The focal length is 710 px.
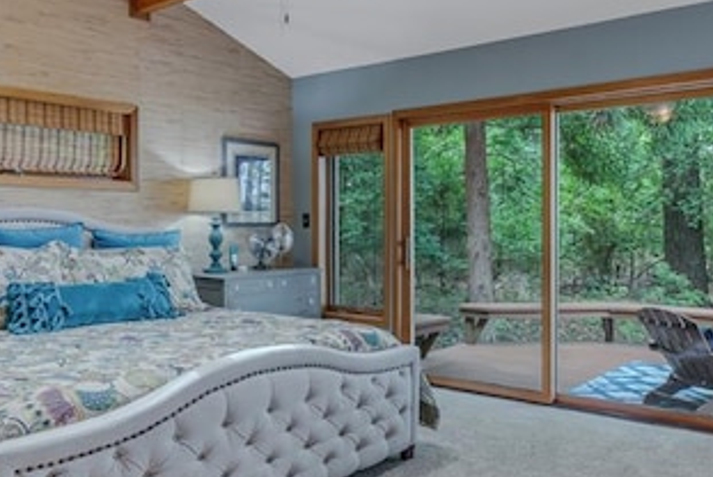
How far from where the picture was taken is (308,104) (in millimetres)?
5922

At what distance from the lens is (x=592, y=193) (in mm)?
4678

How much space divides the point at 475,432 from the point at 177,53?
3.35 meters

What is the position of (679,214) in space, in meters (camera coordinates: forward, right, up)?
(4.34, 2.02, 0.15)

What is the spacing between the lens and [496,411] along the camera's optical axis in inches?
176

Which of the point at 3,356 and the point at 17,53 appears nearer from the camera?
the point at 3,356

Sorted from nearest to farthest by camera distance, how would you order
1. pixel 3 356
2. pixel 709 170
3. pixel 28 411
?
pixel 28 411 < pixel 3 356 < pixel 709 170

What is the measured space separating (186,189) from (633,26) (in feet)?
10.5

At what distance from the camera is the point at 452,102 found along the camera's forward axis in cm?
504

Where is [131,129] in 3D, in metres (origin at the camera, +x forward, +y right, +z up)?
(4.95, -1.54, 0.75)

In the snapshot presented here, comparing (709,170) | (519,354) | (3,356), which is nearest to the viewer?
(3,356)

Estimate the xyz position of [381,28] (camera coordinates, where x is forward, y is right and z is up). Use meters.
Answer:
(4.96, 0.18, 1.46)

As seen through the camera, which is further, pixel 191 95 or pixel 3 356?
pixel 191 95

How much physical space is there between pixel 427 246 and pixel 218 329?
2.23 metres

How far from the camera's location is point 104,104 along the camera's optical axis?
15.7ft

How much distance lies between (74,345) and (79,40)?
7.80 feet

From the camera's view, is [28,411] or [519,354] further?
[519,354]

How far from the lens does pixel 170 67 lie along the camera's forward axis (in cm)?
516

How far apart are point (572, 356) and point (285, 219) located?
262 centimetres

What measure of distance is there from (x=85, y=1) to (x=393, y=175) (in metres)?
2.39

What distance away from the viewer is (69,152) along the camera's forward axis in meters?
4.68

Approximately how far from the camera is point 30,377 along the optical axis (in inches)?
97.9

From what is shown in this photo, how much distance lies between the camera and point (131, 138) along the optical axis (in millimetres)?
4937
